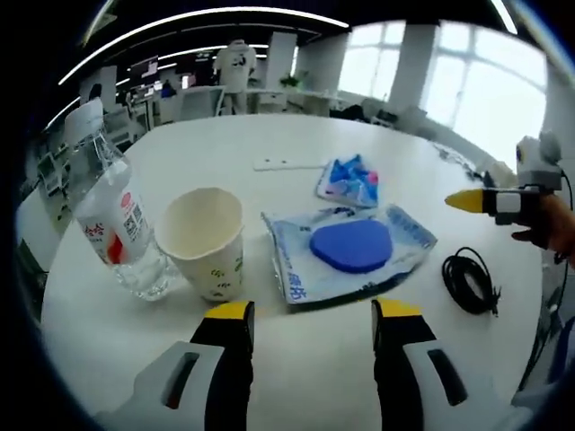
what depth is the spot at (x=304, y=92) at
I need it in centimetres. 269
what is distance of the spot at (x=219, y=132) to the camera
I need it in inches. 20
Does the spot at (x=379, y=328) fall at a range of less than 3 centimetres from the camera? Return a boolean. False
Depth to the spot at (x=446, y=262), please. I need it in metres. 0.22
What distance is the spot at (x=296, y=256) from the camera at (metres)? 0.19
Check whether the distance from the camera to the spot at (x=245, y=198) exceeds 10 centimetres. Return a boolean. True
